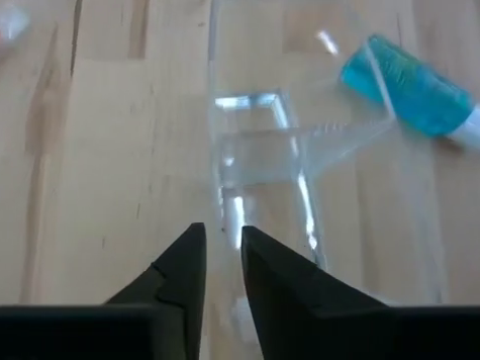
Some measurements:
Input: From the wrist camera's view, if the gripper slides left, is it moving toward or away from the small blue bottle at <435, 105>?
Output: away from
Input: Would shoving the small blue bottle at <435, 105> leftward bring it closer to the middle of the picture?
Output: yes
